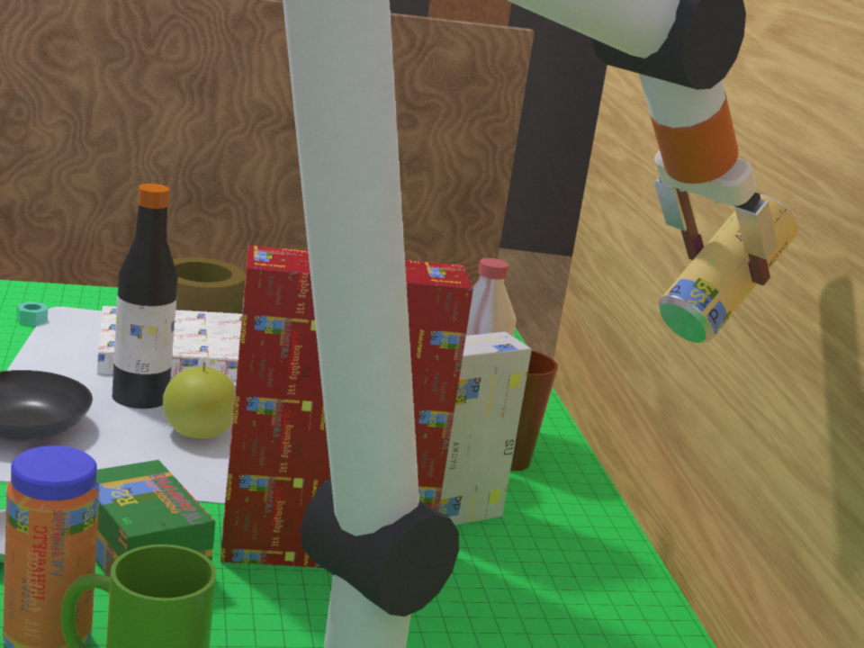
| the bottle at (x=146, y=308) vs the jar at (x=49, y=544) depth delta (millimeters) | 412 |
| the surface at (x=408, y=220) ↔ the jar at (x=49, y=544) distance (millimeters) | 1026 |
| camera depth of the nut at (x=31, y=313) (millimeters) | 1542 |
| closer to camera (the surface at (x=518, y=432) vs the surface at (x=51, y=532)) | surface at (x=51, y=532) |
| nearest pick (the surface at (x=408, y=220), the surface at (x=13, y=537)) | surface at (x=13, y=537) |
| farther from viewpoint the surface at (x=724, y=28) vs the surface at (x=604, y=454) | surface at (x=604, y=454) |
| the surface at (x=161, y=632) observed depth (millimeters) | 881 |
